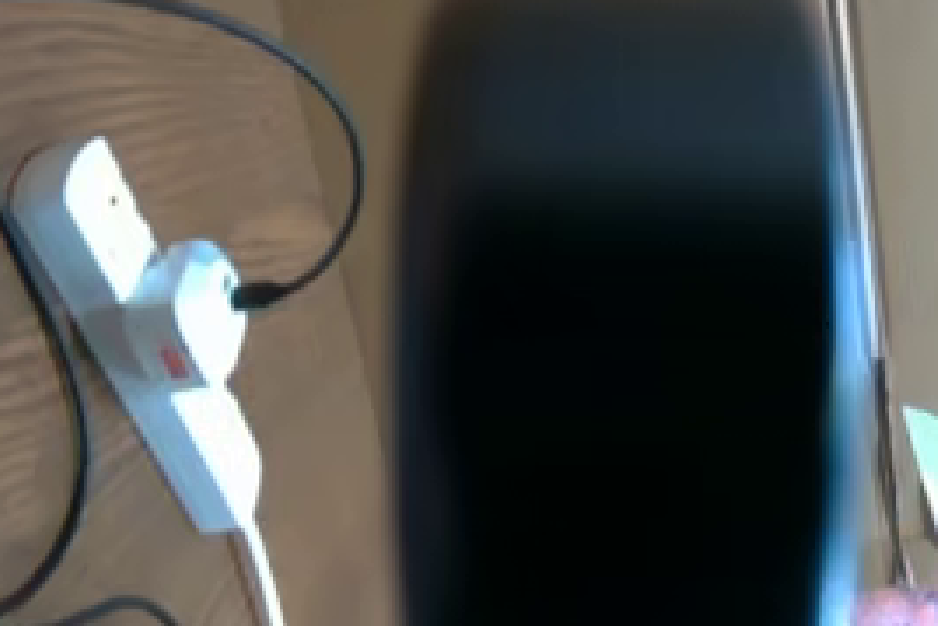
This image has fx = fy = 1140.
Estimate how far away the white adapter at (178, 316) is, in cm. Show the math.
Real size ≈ 6.5 cm
Endpoints: (101, 362), (231, 286)
Size in the image = sqrt((231 - 101)^2 + (362 - 286)^2) = 151 px
Depth = focal length * real size / size in the image = 1140 * 6.5 / 151 = 49.1 cm
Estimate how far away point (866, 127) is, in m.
0.94
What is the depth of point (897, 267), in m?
0.97
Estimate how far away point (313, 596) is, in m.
0.73
